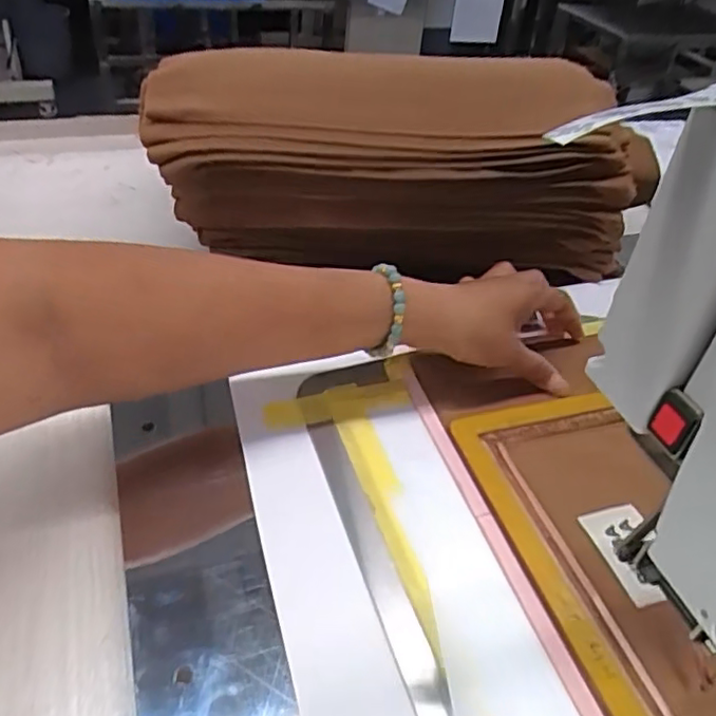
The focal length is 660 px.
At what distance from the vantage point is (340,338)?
1.299 feet

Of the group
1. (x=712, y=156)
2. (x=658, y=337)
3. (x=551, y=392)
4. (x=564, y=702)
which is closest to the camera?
(x=712, y=156)

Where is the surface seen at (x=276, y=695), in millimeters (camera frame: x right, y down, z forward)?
(-38, 154, 299)

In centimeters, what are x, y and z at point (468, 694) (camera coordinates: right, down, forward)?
(5.1, 15.5, 30.0)

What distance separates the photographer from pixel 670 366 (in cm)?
25.8

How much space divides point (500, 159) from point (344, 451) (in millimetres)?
265

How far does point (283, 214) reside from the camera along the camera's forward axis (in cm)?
51.9

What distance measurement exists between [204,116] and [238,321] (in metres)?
0.21

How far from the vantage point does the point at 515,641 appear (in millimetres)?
322

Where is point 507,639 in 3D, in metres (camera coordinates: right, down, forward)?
(0.073, 0.138, 0.322)

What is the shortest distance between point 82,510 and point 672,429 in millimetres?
306

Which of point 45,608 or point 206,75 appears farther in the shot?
point 206,75

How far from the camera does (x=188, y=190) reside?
51.9cm

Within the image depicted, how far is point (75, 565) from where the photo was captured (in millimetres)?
347

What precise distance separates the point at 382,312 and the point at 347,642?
184 mm

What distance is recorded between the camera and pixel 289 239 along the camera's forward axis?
1.781 ft

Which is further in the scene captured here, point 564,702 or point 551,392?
point 551,392

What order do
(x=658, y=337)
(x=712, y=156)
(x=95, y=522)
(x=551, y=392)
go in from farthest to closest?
(x=551, y=392) > (x=95, y=522) > (x=658, y=337) > (x=712, y=156)

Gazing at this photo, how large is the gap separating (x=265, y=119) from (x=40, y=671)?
38.7 cm

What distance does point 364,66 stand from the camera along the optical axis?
1.912ft

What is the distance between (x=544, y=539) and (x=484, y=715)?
0.11 metres

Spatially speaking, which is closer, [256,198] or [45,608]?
[45,608]

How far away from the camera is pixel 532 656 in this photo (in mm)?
318
